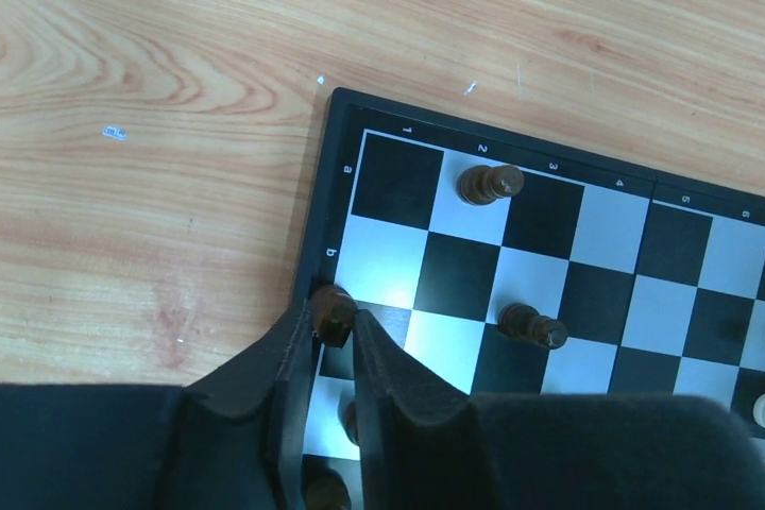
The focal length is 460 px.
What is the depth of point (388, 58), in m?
0.188
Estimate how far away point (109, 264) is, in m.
0.178
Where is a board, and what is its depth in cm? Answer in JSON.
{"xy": [627, 247], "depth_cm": 19.4}
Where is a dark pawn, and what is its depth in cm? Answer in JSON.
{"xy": [523, 324], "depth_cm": 17.3}
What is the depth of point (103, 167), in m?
0.175
